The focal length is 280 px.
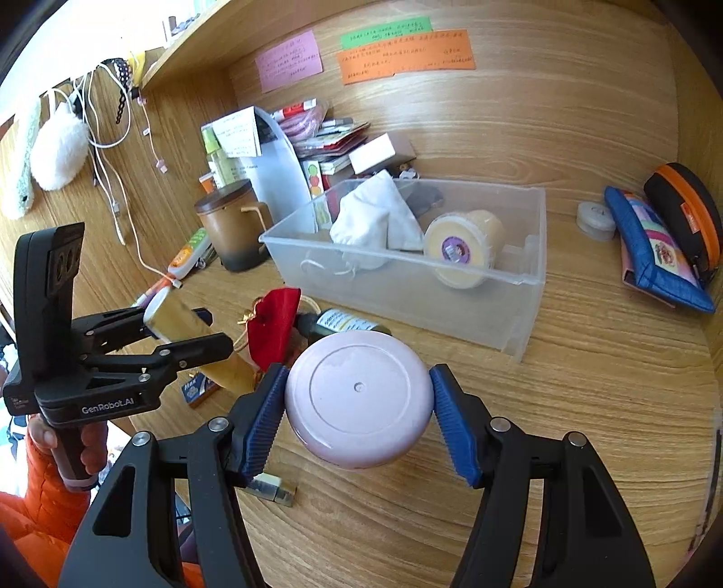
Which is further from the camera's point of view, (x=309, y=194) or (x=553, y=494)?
(x=309, y=194)

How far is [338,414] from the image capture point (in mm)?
95

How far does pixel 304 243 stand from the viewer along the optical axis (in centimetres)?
23.4

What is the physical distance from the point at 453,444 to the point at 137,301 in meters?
0.51

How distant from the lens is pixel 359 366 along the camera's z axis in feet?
0.35

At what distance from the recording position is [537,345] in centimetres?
18.8

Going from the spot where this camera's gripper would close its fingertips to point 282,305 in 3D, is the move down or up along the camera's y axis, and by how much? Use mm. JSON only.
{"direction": "up", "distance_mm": 32}

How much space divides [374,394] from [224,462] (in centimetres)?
5.8

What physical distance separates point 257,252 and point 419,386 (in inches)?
13.00

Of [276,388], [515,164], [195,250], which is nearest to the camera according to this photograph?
[276,388]

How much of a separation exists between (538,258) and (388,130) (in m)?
0.34

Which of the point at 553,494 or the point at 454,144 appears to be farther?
the point at 454,144

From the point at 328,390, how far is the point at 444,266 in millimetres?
109

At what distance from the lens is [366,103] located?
361 millimetres

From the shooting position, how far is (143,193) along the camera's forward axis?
34.6cm

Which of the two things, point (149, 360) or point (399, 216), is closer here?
point (149, 360)

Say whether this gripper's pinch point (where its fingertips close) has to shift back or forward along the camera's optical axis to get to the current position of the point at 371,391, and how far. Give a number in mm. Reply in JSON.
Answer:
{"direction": "back", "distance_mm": 30}

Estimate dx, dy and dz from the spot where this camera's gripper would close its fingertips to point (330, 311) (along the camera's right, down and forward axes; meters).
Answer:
(-0.021, -0.029, 0.085)

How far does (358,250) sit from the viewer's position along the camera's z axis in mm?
204

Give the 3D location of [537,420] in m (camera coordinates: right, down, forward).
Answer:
(0.119, 0.079, 0.145)

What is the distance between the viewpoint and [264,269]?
370 millimetres

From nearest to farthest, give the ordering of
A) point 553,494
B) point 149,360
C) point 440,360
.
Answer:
1. point 553,494
2. point 149,360
3. point 440,360

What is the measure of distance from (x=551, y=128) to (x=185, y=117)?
0.60m

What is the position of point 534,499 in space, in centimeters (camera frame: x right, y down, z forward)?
(10.4, 11.6, 10.7)

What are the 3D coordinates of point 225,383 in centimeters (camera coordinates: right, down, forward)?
(-9.8, 6.1, 18.5)

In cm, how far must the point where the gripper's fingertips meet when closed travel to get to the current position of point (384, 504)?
8.5

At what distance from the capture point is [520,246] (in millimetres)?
275
